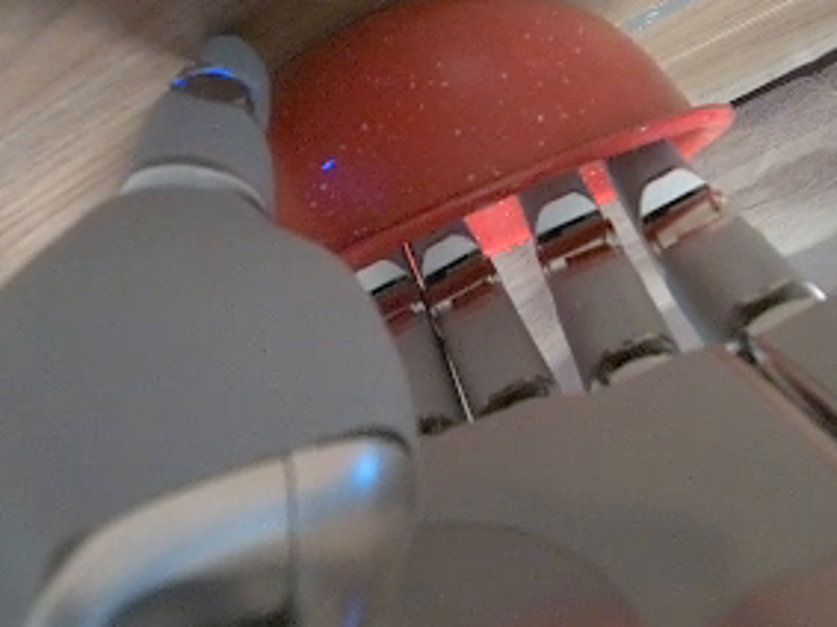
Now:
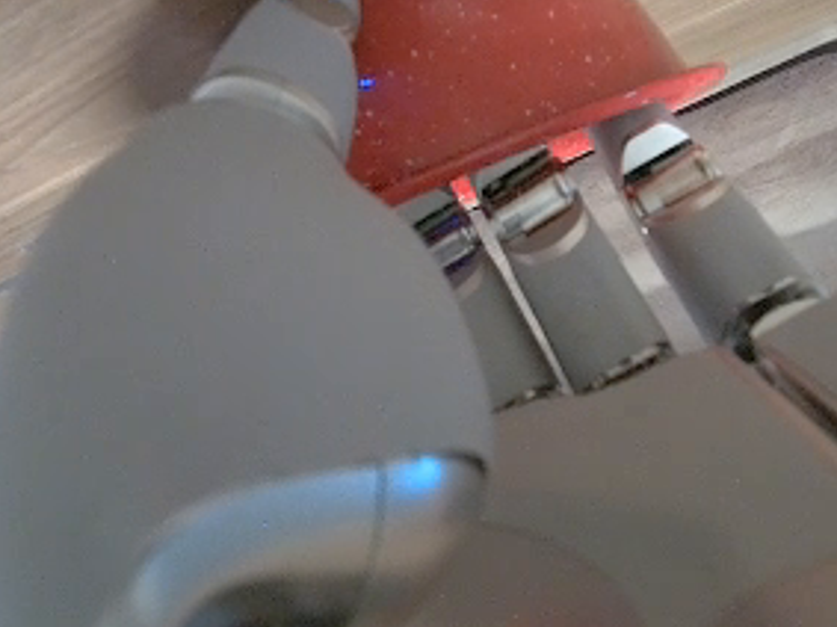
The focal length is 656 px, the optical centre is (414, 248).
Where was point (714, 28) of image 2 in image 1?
[696, 60]
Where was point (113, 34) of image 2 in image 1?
[84, 151]
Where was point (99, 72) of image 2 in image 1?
[72, 182]
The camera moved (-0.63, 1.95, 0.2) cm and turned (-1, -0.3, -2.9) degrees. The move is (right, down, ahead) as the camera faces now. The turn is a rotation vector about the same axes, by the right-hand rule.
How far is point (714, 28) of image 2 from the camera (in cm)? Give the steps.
Match in image 1: (696, 60)
Lens distortion: small, but non-square pixels can throw off triangulation
Depth ~ 36.1 cm
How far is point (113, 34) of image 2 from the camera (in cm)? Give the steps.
Match in image 1: (84, 151)
Lens distortion: small, but non-square pixels can throw off triangulation
Depth ~ 16.2 cm
